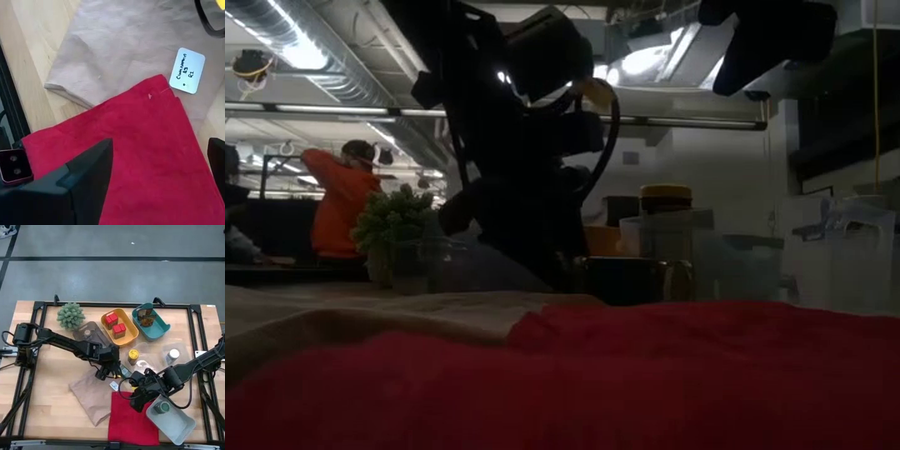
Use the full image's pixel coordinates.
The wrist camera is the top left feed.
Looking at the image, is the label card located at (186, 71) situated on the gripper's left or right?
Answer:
right
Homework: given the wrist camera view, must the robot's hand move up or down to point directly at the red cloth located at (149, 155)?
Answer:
down
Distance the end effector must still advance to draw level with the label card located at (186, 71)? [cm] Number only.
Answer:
15.1
